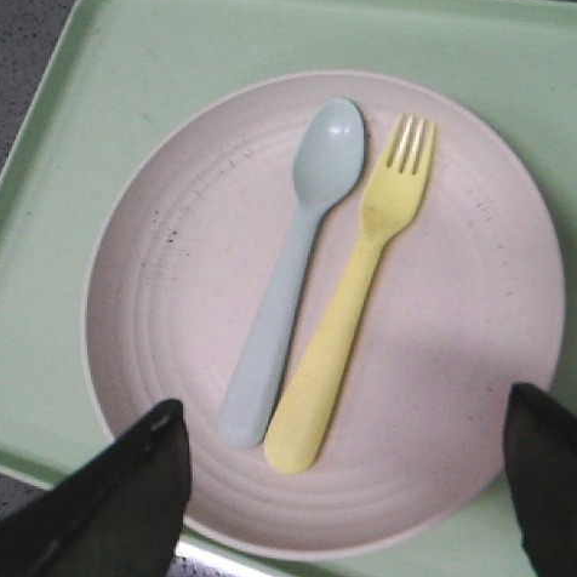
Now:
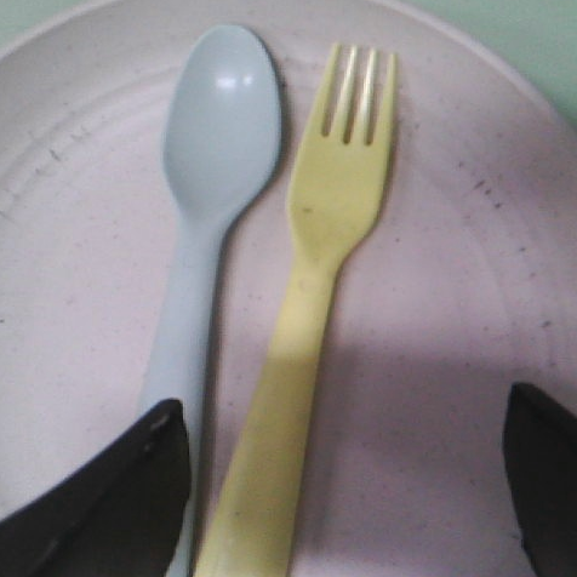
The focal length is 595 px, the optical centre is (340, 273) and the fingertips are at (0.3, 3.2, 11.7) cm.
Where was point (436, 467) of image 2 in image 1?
[429, 372]
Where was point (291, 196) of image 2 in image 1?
[363, 200]
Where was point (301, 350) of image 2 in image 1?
[355, 289]
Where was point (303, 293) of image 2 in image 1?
[361, 255]
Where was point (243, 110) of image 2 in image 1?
[341, 148]
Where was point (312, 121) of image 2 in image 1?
[381, 157]
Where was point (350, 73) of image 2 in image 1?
[408, 131]
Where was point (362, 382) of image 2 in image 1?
[391, 314]
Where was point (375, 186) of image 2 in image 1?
[414, 199]
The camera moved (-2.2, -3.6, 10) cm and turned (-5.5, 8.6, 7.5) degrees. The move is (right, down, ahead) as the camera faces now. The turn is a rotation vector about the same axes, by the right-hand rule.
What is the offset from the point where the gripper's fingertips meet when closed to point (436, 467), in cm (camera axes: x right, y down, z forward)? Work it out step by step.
Match in image 1: (429, 372)
Lens distortion: small
Corrected for the turn = (429, 372) rotated by (5.5, -8.6, -7.5) degrees = (347, 307)
Disparity in y = 307 − 467 = -160 px
Pixels from centre = 307 − 273 = 34 px
Depth = (focal length × move down − pixels from centre × move ahead) ÷ disparity = (595 × (-3.6) − 34 × 10) ÷ (-160) = (-2142 − 340) ÷ (-160) = -2482 ÷ (-160) = 15.5 cm
Right of the camera = (x − centre x) × depth ÷ focal length = (436 − 340) × 15.5 ÷ 595 = 2.5 cm
Down from the camera = (y − centre y) × depth ÷ focal length = (467 − 273) × 15.5 ÷ 595 = 5.1 cm
From the fingertips = (right, down, depth) − fingertips = (2.5, 5.1, 15.5) − (0.3, 3.2, 11.7) = (2.2, 1.9, 3.8) cm
Between the fingers? no
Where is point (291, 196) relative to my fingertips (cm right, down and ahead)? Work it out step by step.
Match in image 1: (363, 200)
Lens distortion: small
Corrected for the turn = (363, 200) rotated by (5.5, -8.6, -7.5) degrees = (259, 144)
Disparity in y = 144 − 196 = -52 px
Pixels from centre = 144 − 273 = -129 px
Depth = (focal length × move down − pixels from centre × move ahead) ÷ disparity = (595 × (-3.6) − (-129) × 10) ÷ (-52) = (-2142 − (-1290)) ÷ (-52) = -852 ÷ (-52) = 16.4 cm
Right of the camera = (x − centre x) × depth ÷ focal length = (291 − 340) × 16.4 ÷ 595 = -1.4 cm
Down from the camera = (y − centre y) × depth ÷ focal length = (196 − 273) × 16.4 ÷ 595 = -2.1 cm
From the fingertips = (right, down, depth) − fingertips = (-1.4, -2.1, 16.4) − (0.3, 3.2, 11.7) = (-1.7, -5.3, 4.7) cm
Between the fingers? no
